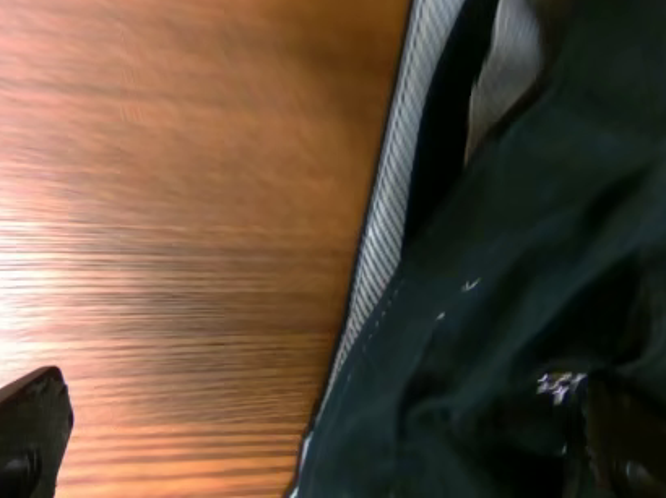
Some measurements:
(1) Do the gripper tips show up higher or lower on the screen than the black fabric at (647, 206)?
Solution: lower
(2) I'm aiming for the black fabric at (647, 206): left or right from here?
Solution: right
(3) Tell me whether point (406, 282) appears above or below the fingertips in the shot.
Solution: above
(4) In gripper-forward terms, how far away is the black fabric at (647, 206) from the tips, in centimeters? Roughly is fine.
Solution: 8
